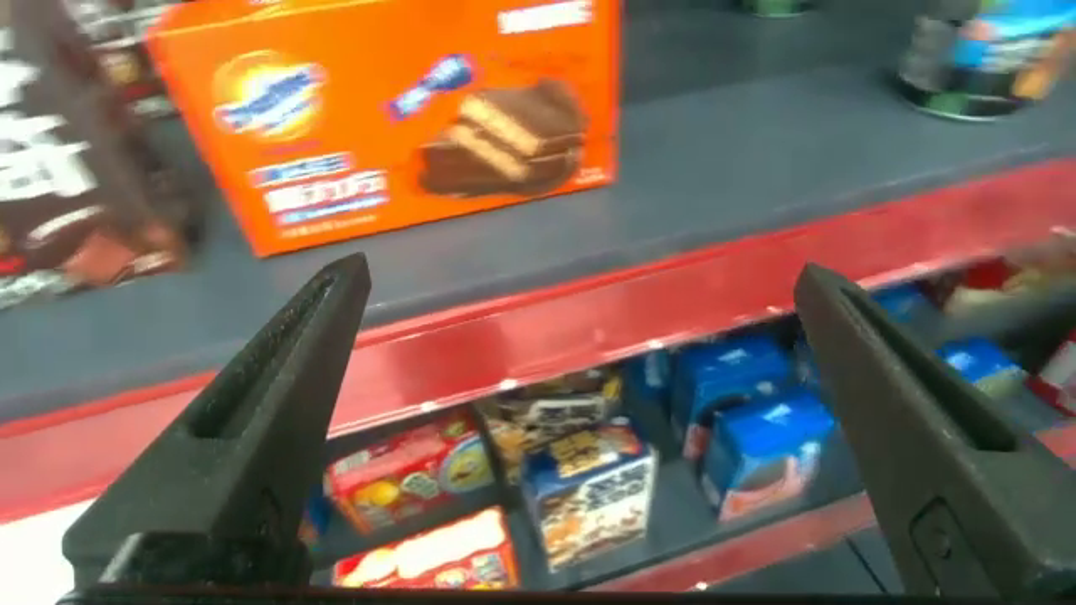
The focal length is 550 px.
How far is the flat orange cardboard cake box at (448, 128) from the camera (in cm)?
23.6
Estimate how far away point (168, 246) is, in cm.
25.3
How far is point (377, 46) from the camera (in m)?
0.214
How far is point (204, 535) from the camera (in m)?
0.065
